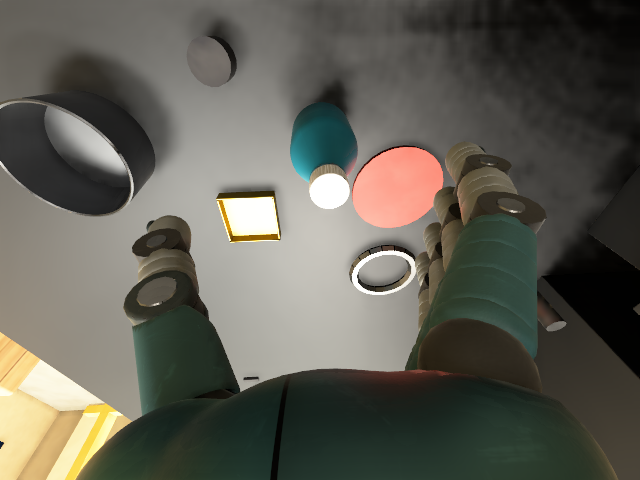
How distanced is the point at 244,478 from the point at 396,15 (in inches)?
12.62

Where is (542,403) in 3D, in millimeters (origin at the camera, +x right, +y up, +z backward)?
(29, -22, -34)

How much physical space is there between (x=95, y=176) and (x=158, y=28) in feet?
0.623

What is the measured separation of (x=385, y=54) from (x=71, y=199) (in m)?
0.371

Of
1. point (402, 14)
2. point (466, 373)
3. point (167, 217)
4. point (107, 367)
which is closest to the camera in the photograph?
point (466, 373)

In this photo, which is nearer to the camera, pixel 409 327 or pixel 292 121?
pixel 292 121

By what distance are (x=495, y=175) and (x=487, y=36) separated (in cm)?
25.6

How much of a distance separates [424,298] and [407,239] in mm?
283

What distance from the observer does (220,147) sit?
11.99 inches

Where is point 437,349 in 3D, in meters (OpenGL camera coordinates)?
(0.021, -0.019, -0.045)

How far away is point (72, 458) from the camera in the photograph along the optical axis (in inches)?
103.12

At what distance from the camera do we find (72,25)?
0.231m

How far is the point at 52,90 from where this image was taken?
0.261 m

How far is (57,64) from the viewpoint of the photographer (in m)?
0.248

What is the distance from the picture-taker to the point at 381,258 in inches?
16.99

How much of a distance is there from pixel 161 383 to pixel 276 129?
0.279 m

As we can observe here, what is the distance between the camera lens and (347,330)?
56.7 centimetres

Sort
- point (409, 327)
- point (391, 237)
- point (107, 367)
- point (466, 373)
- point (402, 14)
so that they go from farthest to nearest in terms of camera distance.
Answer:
point (107, 367), point (409, 327), point (391, 237), point (402, 14), point (466, 373)

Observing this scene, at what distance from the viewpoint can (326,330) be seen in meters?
0.563

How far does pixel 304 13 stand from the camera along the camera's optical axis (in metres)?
0.233

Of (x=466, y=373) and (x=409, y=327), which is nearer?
(x=466, y=373)

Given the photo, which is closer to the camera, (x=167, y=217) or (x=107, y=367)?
(x=167, y=217)

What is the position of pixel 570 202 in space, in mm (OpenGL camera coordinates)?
(364, 55, -376)
